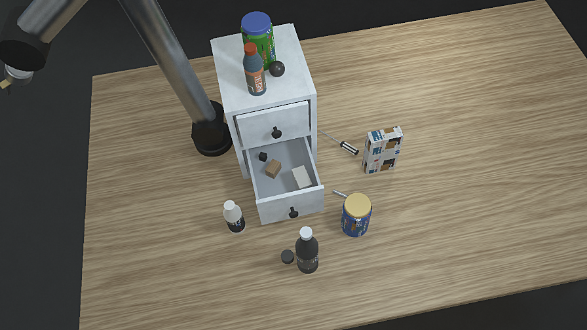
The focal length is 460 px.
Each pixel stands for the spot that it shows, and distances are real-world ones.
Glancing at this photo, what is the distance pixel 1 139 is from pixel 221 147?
1.526 m

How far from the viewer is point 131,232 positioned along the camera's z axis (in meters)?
1.361

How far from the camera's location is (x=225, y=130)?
4.902 ft

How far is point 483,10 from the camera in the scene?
5.826 feet

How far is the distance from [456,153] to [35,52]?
3.918 feet

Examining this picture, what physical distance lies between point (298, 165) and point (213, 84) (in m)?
0.472

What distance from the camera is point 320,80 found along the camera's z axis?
163.0 centimetres

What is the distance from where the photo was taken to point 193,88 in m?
1.247

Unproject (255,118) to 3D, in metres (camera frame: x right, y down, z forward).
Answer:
(-0.098, -0.120, 1.168)

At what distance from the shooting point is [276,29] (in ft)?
4.220

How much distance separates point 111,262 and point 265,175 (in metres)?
0.514

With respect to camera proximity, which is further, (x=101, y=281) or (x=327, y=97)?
(x=327, y=97)

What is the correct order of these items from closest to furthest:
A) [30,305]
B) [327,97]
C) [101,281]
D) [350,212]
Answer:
1. [350,212]
2. [101,281]
3. [327,97]
4. [30,305]

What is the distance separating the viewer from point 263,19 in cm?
110.5

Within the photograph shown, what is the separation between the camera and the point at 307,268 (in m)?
1.233

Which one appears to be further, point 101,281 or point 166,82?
point 166,82

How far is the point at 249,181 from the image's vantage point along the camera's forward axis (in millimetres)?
1433

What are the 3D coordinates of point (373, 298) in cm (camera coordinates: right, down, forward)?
(21.5, 36.2, 122.9)

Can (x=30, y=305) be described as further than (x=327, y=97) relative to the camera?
Yes

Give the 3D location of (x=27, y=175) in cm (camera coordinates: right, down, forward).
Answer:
(-128.5, 5.2, 220.2)

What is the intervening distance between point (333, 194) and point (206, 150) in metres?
0.429

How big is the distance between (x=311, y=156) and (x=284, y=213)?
181mm

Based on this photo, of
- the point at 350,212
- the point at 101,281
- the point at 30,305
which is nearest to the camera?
the point at 350,212
